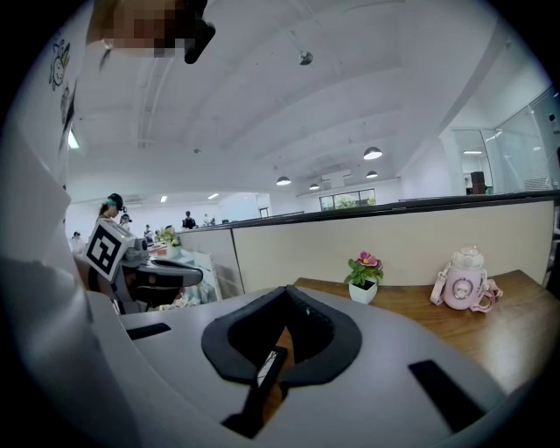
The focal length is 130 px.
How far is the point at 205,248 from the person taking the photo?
118.9cm

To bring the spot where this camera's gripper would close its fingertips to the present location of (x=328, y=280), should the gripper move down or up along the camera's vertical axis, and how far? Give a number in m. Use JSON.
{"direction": "down", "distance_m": 0.186}

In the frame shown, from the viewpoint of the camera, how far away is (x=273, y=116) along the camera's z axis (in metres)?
2.886

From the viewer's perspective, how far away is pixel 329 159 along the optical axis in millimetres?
4930

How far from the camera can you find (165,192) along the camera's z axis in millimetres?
2935

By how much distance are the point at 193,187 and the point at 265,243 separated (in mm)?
4093

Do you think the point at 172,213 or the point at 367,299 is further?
the point at 172,213

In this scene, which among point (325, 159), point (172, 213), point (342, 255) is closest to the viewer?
point (342, 255)

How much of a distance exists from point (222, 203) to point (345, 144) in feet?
17.197

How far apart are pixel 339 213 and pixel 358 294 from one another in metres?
0.281

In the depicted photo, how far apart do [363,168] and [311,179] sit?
7.887 ft

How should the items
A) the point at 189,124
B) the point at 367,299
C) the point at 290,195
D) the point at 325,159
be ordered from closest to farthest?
the point at 367,299 → the point at 189,124 → the point at 325,159 → the point at 290,195

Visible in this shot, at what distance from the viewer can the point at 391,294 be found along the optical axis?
0.328 m

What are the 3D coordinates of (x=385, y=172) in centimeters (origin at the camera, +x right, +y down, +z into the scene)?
(386.8, -195.7, 427.9)

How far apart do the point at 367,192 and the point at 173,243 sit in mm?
6079

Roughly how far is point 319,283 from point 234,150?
464.8cm

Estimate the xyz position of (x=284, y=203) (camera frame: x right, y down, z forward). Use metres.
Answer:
(-0.083, -0.864, 5.859)

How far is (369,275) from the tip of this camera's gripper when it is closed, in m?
0.334

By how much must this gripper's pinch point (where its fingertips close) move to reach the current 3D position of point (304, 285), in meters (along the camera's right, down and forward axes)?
(0.082, 0.206, 0.401)

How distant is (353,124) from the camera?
3068mm

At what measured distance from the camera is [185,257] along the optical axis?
111.8 cm

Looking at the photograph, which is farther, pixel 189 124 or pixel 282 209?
pixel 282 209

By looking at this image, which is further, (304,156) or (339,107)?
(304,156)

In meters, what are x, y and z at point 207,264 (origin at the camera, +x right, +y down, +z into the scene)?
(-0.547, 0.292, 0.812)

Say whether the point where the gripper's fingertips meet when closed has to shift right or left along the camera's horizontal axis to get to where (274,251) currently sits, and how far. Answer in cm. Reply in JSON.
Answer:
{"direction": "left", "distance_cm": 5.5}

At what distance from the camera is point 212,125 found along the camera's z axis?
2.566 metres

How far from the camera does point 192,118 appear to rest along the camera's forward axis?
2.090m
